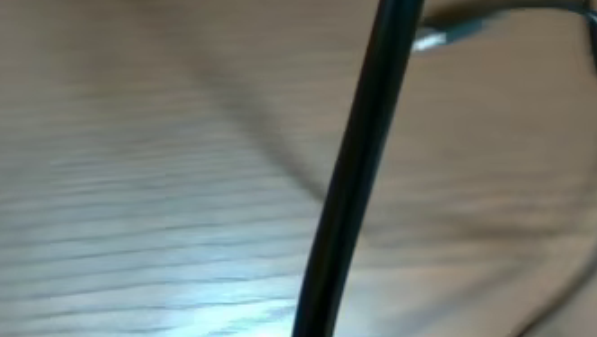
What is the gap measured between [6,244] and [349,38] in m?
0.158

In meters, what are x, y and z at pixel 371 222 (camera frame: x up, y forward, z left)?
(-0.023, 0.255, -0.031)

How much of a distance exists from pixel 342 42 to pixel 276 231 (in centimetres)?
8.3

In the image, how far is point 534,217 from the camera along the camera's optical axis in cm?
27.4

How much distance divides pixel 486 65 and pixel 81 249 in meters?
0.187

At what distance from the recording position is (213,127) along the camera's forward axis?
233 millimetres

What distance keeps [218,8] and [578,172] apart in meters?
0.181

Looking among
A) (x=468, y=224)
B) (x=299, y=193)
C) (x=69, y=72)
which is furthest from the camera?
(x=468, y=224)

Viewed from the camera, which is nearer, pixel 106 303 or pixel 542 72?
pixel 106 303

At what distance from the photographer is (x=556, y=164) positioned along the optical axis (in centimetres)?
27.3

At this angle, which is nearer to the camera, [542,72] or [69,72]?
[69,72]

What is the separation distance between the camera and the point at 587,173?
278mm

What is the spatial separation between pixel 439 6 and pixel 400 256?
109 mm

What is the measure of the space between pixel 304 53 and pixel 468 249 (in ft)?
0.381

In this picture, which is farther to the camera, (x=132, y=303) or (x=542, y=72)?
(x=542, y=72)

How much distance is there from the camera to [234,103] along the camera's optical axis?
0.234m

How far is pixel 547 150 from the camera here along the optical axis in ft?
0.889

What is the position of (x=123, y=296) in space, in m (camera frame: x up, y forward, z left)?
(-0.051, 0.233, 0.071)

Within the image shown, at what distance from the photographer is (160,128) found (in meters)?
0.228

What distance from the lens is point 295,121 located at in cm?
24.1

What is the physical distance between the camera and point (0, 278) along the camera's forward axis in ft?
0.725

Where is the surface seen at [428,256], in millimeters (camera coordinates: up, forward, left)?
(-39, 263, -58)

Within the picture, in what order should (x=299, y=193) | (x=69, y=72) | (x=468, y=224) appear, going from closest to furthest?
1. (x=69, y=72)
2. (x=299, y=193)
3. (x=468, y=224)
